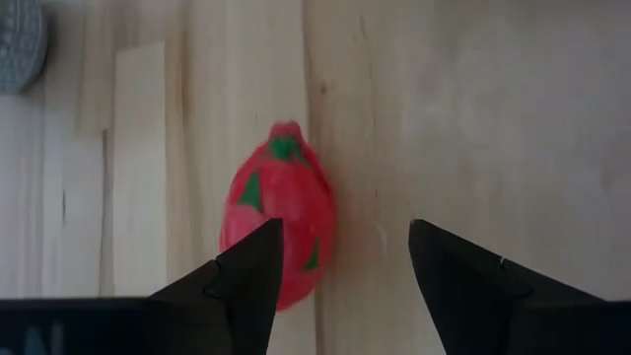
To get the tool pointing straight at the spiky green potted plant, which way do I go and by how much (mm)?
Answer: 212 millimetres to the left, then 85 millimetres up
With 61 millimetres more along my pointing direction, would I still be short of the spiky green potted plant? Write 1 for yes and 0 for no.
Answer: 1
